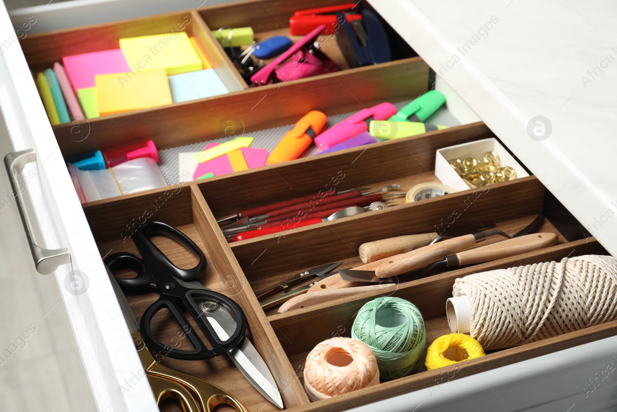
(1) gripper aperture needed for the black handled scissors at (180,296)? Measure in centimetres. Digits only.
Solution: 6.8
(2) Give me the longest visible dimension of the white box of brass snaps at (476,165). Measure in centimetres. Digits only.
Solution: 7.5
